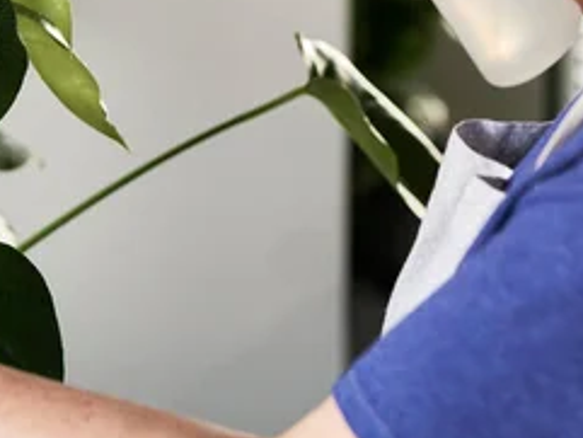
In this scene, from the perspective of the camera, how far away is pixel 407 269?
1036 millimetres

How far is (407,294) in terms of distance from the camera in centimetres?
100

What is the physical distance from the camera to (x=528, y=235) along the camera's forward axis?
29.6 inches

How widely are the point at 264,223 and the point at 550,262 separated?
1.67 m

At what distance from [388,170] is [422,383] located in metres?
0.82

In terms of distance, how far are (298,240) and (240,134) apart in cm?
16

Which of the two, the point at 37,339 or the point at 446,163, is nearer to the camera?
the point at 446,163

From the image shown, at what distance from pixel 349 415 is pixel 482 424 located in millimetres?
55

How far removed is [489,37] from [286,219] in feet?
3.86

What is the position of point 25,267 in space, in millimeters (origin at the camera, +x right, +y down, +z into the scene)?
(-175, 32, 1259)

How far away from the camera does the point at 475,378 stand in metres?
0.74

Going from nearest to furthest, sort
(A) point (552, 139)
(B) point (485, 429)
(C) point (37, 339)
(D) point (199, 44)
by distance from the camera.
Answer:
(B) point (485, 429), (A) point (552, 139), (C) point (37, 339), (D) point (199, 44)

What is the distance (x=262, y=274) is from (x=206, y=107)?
23 cm

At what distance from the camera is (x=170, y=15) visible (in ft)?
7.58

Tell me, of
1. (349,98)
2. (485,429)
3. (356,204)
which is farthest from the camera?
(356,204)

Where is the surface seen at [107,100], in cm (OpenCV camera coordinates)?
(-22, -14, 230)

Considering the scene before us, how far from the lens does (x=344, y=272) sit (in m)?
2.45

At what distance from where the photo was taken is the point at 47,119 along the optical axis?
2282 mm

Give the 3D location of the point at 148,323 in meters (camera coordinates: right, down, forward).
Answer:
(-0.18, 0.13, 2.37)

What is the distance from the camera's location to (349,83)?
1.68 metres

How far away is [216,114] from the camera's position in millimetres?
2351
